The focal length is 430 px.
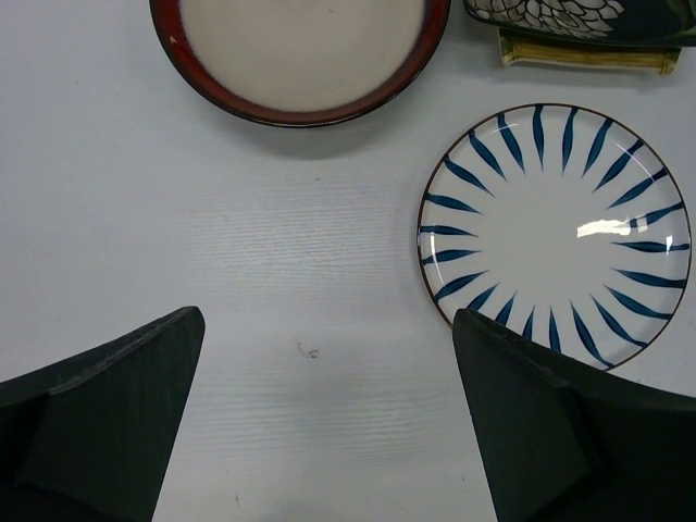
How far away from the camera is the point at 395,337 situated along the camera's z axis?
12.30 inches

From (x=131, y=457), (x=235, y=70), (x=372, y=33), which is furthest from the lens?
(x=372, y=33)

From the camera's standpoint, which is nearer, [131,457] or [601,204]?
[131,457]

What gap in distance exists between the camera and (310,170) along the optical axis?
31.9cm

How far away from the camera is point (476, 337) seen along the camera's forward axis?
12.6cm

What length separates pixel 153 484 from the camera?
0.113 metres

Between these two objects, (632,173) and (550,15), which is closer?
(550,15)

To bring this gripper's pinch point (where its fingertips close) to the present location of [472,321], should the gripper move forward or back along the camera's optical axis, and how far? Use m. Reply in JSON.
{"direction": "back", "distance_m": 0.019}

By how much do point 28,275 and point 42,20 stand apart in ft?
0.641

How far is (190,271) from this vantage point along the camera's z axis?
312 mm

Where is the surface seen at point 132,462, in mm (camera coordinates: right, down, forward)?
(-51, 47, 101)

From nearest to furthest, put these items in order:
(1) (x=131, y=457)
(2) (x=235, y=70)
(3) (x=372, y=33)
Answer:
(1) (x=131, y=457)
(2) (x=235, y=70)
(3) (x=372, y=33)

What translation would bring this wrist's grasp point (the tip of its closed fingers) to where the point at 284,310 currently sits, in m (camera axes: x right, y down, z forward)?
(-0.038, 0.014, 0.162)

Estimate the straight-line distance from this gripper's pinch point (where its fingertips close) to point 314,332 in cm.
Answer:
16.5

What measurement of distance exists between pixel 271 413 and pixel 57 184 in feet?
0.766

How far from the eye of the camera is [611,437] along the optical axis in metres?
0.063

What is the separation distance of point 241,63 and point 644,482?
0.310 metres

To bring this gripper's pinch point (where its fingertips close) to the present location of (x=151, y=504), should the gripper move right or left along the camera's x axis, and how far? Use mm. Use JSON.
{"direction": "left", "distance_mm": 46}

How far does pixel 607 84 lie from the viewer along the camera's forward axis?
32.8 centimetres

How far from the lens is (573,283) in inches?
12.50

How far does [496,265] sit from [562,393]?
25.3 centimetres

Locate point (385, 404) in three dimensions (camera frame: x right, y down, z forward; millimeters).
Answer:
(31, 99, 309)

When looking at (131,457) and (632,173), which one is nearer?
(131,457)

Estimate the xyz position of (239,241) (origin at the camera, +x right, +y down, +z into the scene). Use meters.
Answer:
(-0.077, -0.019, 0.314)

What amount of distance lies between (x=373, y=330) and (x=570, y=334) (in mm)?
147

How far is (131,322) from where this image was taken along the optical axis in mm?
309

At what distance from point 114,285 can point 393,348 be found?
0.210 m
